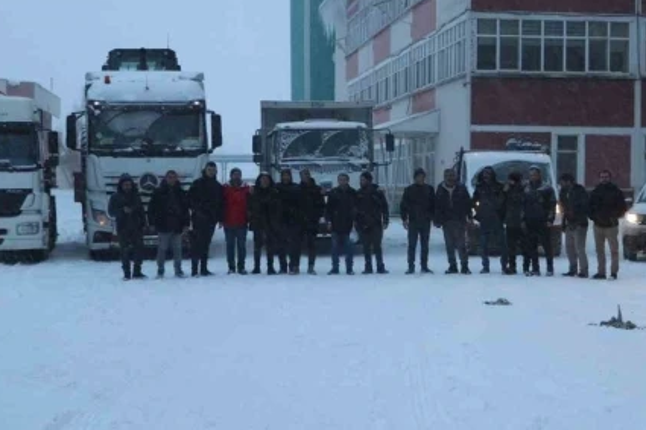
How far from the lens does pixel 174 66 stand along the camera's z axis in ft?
88.0

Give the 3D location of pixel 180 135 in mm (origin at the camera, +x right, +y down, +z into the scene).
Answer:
(-2589, -1438, 22813)

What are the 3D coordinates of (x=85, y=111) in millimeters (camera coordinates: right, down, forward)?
(-4287, -1876, 22864)

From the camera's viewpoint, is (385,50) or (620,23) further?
(385,50)

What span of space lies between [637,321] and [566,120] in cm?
2382

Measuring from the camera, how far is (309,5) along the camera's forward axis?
71.1m

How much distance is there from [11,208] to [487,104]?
17590 mm

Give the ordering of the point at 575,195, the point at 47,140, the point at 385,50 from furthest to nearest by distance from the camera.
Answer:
the point at 385,50 → the point at 47,140 → the point at 575,195

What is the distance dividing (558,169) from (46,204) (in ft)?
58.7

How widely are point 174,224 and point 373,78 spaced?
1472 inches

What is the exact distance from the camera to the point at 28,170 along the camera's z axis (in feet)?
74.7

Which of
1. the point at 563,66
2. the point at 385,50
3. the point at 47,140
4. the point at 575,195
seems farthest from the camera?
the point at 385,50

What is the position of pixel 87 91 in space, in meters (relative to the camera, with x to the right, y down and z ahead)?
(-4.32, -2.27, 23.17)

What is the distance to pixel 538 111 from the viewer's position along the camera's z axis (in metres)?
36.5

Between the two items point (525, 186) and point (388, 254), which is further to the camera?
point (388, 254)

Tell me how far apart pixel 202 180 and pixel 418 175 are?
3475 millimetres

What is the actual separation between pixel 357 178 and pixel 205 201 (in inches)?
218

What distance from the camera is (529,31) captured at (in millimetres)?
36547

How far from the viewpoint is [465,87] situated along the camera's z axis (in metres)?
36.8

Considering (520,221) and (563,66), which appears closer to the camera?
(520,221)

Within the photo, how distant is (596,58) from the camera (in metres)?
36.9

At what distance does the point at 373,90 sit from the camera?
56047mm

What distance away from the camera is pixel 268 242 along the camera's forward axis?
19941mm
